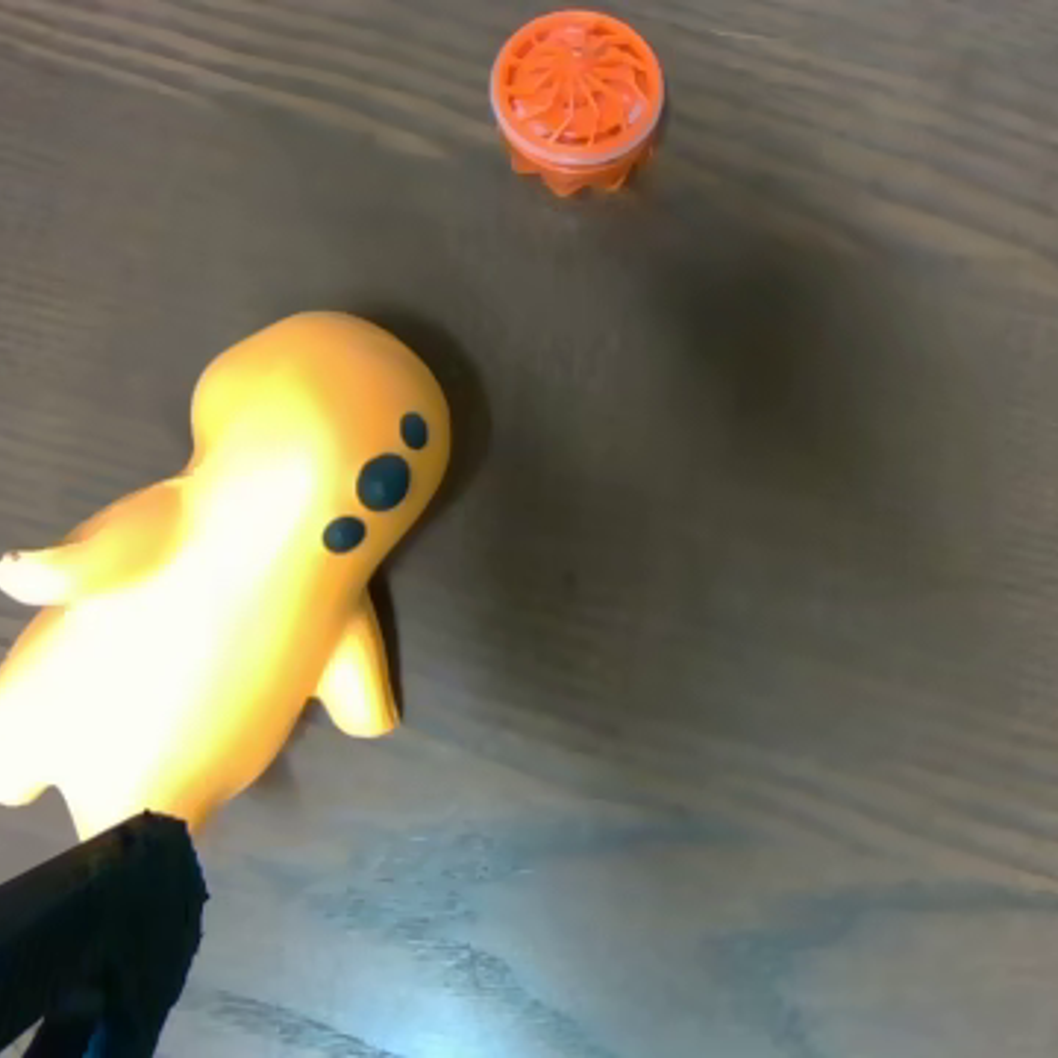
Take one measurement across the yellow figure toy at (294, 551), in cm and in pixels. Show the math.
Actual size ≈ 12.8 cm
Opposite edges: (23, 805), (444, 412)
Size in pixels = √((444 - 23)² + (805 - 412)²) = 576 px
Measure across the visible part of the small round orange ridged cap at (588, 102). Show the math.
Actual size ≈ 5.1 cm
Opposite edges: (492, 102), (662, 102)
Size in pixels = 662 - 492 = 170 px
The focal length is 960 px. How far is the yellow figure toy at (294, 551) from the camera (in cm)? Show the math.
Depth = focal length · actual size / size in pixels = 960 · 12.8 / 576 = 21.3 cm
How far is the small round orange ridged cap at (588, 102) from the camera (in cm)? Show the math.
Depth = focal length · actual size / size in pixels = 960 · 5.1 / 170 = 28.8 cm
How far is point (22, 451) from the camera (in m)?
0.275
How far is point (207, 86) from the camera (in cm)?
30.3
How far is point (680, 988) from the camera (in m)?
0.255
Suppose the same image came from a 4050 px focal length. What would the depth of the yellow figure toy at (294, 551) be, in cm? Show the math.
Depth = focal length · actual size / size in pixels = 4050 · 12.8 / 576 = 90.0 cm
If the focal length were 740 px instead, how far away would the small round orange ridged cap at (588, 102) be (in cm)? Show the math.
Depth = focal length · actual size / size in pixels = 740 · 5.1 / 170 = 22.2 cm
